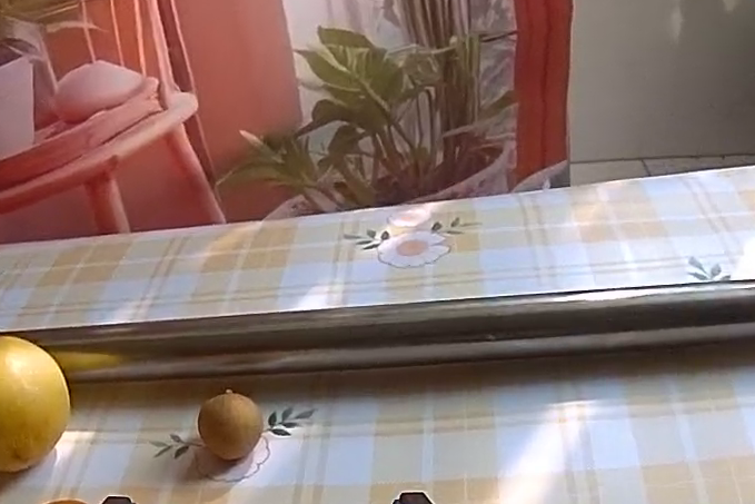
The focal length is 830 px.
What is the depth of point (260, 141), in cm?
86.7
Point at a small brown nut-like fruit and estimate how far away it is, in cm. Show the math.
Pixel: (230, 424)
Edge pixels: (214, 457), (245, 395)
Size in the image = sqrt((245 - 214)**2 + (457 - 395)**2) = 69 px
Actual size ~ 2.9 cm
Depth = focal length * actual size / size in the image = 830 * 2.9 / 69 = 34.9 cm
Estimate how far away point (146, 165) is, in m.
0.809
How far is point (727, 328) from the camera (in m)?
0.318
